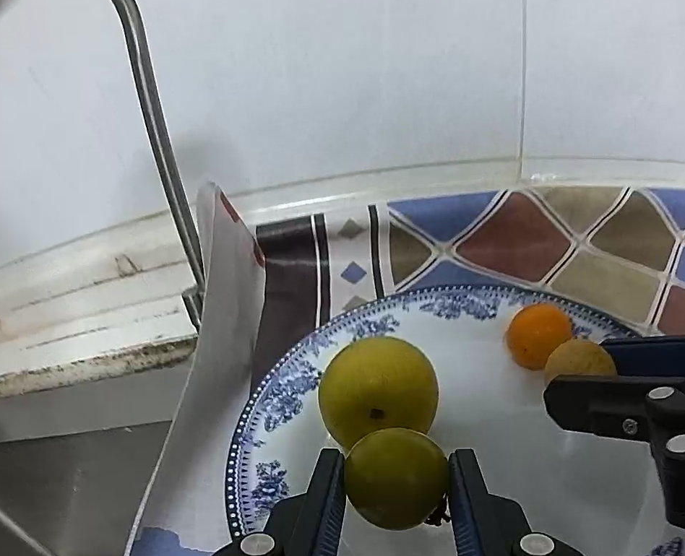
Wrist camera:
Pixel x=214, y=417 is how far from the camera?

187 mm

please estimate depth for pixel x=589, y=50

262 mm

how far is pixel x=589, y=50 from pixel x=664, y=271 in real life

177 mm

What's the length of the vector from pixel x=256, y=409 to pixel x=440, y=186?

201 mm

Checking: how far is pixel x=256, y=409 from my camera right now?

198 mm

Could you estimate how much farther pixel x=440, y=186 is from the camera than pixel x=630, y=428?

215 mm

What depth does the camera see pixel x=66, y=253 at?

309 mm

